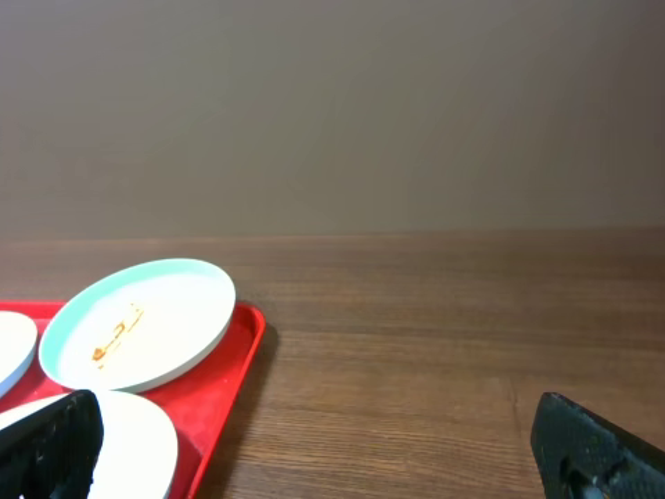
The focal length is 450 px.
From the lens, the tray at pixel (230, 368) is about 39.3cm away.
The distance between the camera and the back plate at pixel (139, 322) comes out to 45.1cm.
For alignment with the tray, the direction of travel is left.
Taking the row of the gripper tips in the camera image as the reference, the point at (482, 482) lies below it.
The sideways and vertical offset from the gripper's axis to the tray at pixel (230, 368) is 7.8cm to the left and 18.8cm down.
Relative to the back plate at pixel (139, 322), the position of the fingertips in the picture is lower.
